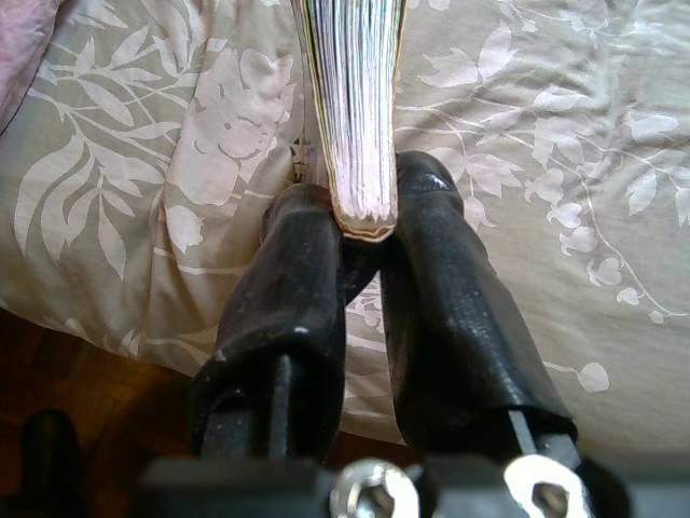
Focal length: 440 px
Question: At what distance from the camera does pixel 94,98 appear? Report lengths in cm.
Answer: 30.3 cm.

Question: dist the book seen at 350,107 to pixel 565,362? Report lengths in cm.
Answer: 30.1 cm.

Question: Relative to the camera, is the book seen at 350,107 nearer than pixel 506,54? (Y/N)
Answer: Y.

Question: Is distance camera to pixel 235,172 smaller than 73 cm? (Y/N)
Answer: Y.

